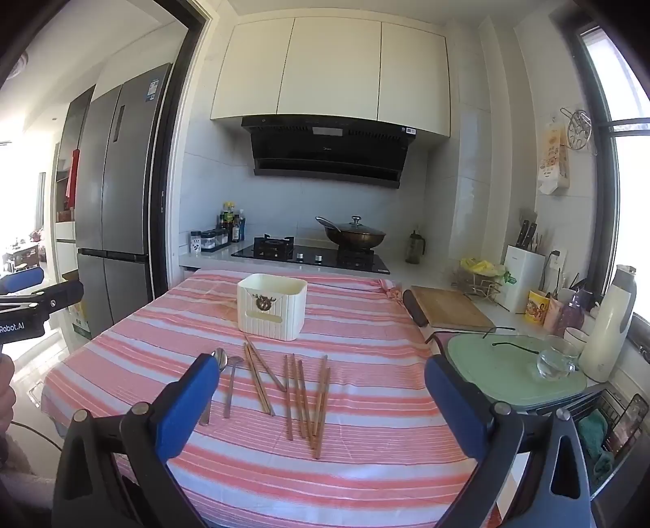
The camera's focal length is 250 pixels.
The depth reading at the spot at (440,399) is 9.0 cm.
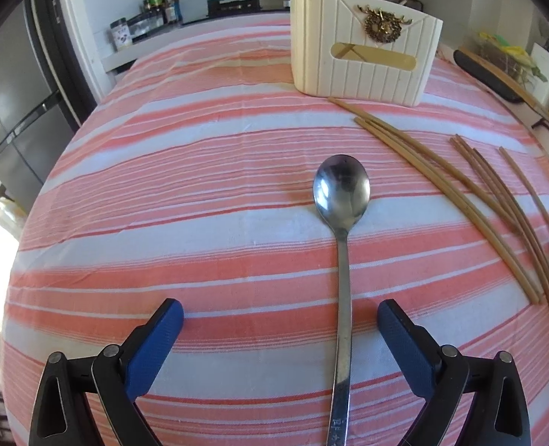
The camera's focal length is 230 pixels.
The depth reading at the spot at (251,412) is 8.1 cm.
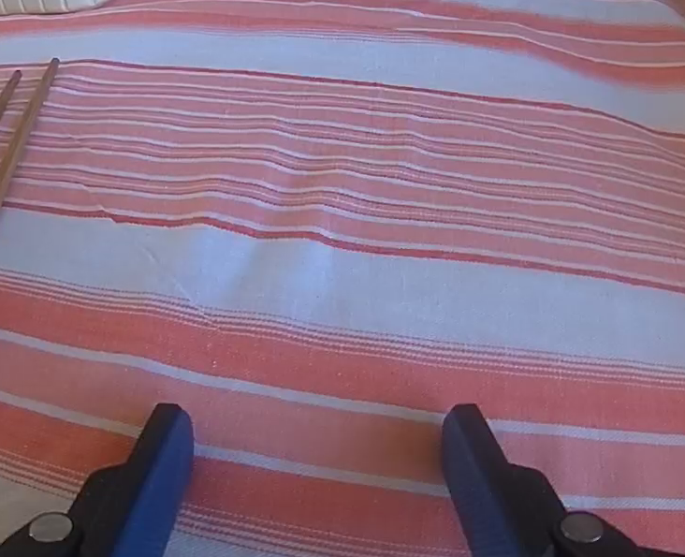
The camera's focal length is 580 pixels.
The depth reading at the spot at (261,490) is 11.6 cm.
